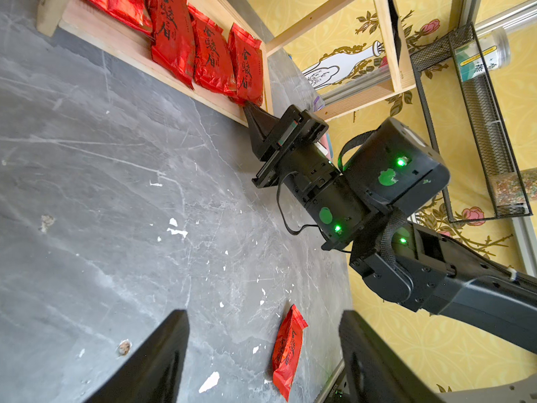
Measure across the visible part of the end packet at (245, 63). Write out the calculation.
Actual span ~ 9.6 cm
Edge pixels: (243, 29), (248, 100)
Span in pixels = sqrt((248 - 243)**2 + (100 - 29)**2) = 71 px
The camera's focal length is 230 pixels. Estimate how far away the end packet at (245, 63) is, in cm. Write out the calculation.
Distance = focal length * actual span / span in pixels = 230 * 9.6 / 71 = 31.1 cm
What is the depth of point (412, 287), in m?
0.209
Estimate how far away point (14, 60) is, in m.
0.153
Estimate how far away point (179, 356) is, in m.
0.095
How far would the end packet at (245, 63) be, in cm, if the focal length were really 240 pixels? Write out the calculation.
Distance = focal length * actual span / span in pixels = 240 * 9.6 / 71 = 32.5 cm
